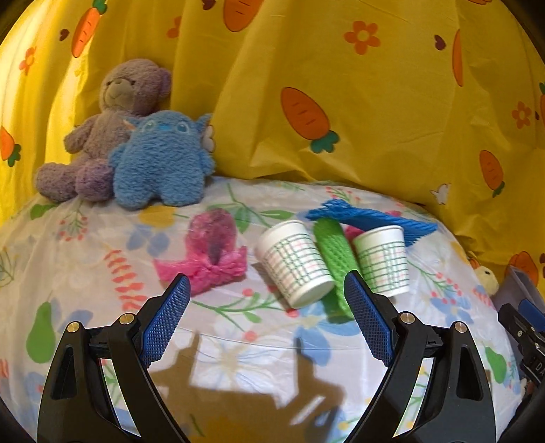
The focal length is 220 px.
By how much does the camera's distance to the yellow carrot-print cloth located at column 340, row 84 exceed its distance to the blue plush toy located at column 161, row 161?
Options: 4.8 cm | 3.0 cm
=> 4.8 cm
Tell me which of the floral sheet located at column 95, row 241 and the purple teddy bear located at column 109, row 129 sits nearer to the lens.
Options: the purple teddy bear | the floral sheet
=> the floral sheet
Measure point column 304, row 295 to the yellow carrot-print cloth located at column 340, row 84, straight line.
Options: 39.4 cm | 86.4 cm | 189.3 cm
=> 39.4 cm
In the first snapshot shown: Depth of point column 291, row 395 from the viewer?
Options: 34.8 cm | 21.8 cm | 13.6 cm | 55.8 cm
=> 13.6 cm
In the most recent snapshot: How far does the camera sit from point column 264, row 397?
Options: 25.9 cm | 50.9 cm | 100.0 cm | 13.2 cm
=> 13.2 cm
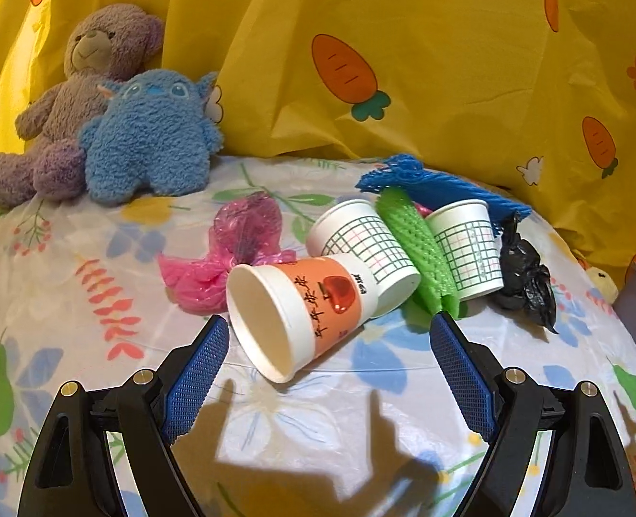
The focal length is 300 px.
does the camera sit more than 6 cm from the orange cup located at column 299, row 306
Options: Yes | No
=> Yes
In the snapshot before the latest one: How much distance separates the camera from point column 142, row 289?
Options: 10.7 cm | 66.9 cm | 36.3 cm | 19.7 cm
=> 19.7 cm
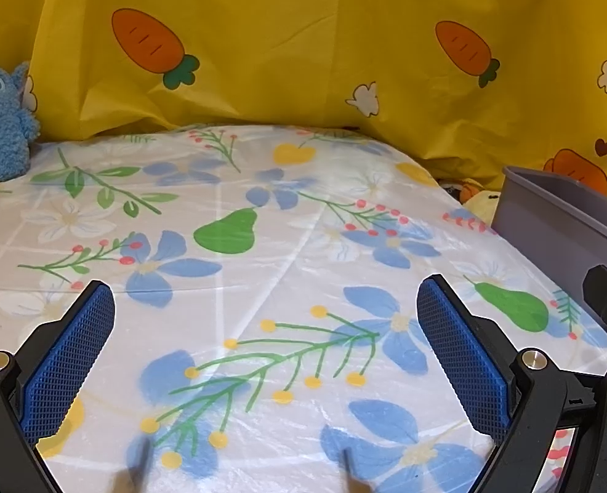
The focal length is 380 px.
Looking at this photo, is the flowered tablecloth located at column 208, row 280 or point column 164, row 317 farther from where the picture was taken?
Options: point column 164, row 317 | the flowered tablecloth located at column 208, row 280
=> the flowered tablecloth located at column 208, row 280
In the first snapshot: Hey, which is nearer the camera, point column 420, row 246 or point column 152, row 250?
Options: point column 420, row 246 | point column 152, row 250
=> point column 152, row 250
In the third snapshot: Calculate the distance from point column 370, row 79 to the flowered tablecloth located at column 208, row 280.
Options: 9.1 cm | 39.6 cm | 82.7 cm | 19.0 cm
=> 39.6 cm
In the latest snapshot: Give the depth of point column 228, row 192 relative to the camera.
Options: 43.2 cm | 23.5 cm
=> 43.2 cm
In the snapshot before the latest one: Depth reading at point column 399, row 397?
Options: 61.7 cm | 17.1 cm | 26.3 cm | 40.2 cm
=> 17.1 cm
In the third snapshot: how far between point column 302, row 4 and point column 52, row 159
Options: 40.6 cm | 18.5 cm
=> 40.6 cm
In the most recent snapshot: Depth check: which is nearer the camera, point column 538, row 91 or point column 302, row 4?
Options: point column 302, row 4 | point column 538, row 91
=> point column 302, row 4
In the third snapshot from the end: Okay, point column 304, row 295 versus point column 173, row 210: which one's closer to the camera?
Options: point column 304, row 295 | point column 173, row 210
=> point column 304, row 295
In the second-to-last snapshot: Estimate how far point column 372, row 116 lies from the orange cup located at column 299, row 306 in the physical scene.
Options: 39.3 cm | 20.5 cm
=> 39.3 cm
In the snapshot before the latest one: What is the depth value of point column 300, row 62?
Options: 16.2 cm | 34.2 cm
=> 34.2 cm
